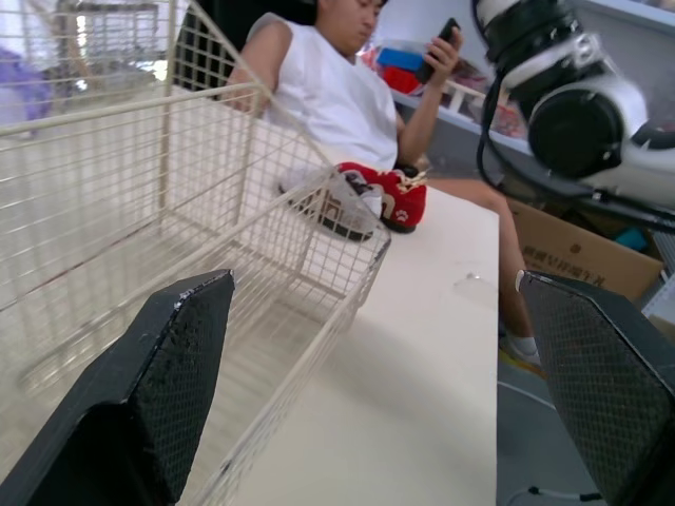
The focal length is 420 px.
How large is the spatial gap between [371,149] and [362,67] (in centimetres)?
25.8

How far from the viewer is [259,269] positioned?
0.42 metres

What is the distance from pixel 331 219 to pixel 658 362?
0.46 metres

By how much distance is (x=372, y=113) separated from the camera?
1.13m

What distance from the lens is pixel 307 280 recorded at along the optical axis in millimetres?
425

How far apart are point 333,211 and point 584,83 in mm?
301

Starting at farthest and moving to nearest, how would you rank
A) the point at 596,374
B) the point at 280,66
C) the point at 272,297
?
the point at 280,66 → the point at 272,297 → the point at 596,374

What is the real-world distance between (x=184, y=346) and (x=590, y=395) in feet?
0.24

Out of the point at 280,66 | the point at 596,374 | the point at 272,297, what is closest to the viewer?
the point at 596,374

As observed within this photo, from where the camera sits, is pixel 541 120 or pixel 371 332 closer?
pixel 541 120

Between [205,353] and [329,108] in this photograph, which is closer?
[205,353]

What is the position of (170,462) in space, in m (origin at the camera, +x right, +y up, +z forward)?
(-0.027, -0.034, 0.066)

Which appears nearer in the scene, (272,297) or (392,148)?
(272,297)

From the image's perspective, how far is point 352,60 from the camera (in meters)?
1.13

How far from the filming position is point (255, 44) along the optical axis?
96.8 cm

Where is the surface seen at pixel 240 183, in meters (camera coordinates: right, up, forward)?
(-0.093, 0.065, 0.391)

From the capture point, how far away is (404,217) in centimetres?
56.6

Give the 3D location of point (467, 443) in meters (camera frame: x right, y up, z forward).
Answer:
(0.100, -0.149, 0.323)

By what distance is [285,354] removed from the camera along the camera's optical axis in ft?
1.13

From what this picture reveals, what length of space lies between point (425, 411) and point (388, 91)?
3.555ft

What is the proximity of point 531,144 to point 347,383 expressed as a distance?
0.23m

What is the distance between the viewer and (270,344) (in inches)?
13.66

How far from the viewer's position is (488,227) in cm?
68.5
